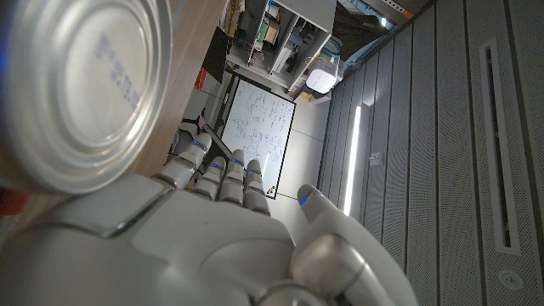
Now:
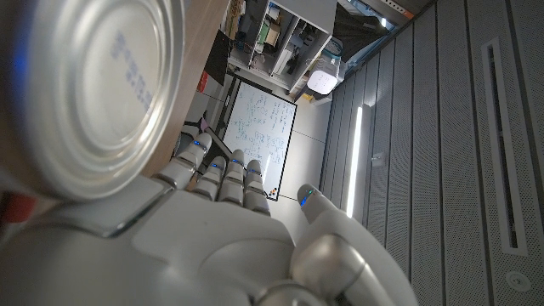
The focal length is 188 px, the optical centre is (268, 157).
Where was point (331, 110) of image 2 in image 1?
[330, 109]
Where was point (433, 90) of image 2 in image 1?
[431, 90]
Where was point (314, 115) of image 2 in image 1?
[313, 113]
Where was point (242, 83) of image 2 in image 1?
[241, 81]
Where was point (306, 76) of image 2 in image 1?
[305, 75]
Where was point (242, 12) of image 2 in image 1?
[241, 9]
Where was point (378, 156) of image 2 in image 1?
[376, 156]
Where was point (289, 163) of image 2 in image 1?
[287, 162]
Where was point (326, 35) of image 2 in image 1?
[326, 33]
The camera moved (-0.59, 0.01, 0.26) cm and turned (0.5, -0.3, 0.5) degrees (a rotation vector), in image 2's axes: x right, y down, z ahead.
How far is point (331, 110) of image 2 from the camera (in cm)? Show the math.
Same point in image 1: (330, 109)
Lens distortion: small
With the camera's turn undone = (330, 109) rotated by (-0.5, 0.3, -0.5) degrees = (331, 110)
Parallax in x = 331 − 331 = 0 px, too small to triangulate
Depth by eye ≈ 287.3 cm
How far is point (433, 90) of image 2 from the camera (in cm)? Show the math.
Same point in image 1: (431, 90)
Lens distortion: small
With the camera's turn undone = (431, 90) rotated by (-0.5, 0.3, -0.5) degrees = (432, 90)
Parallax in x = 432 − 433 = -1 px, too small to triangulate
Depth by eye ≈ 149.1 cm
